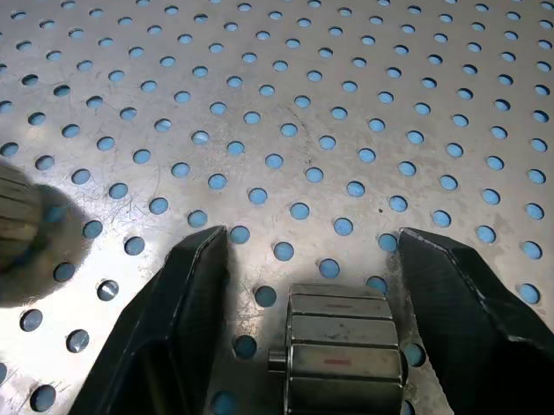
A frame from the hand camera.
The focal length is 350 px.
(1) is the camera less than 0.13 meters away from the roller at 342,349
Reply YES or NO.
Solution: YES
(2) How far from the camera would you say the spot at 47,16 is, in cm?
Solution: It's about 15.2 centimeters away.
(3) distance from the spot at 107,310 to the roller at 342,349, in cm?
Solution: Approximately 6.8 centimeters.
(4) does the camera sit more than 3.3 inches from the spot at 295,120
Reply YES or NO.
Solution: YES
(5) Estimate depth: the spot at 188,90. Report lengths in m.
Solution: Estimated at 0.137 meters.
